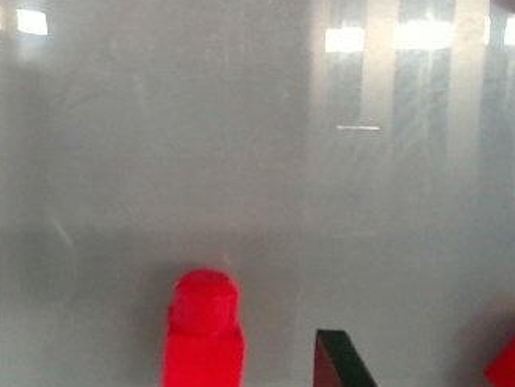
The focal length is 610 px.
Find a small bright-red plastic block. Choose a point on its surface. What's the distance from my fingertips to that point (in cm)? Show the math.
Where the fingertips would meet: at (134, 366), depth ≈ 16.4 cm
Small bright-red plastic block: at (202, 349), depth ≈ 23.9 cm
Forward = object depth − fingertip depth = 23.9 − 16.4 = 7.5 cm
Right of the fingertips ≈ 2.2 cm
Down from the fingertips ≈ 2.2 cm
Total distance = √(forward² + right² + down²) = √(7.5² + 2.2² + 2.2²) = 8.1 cm
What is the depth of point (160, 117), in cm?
26.4
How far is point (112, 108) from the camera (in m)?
0.263
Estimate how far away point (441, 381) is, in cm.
27.9
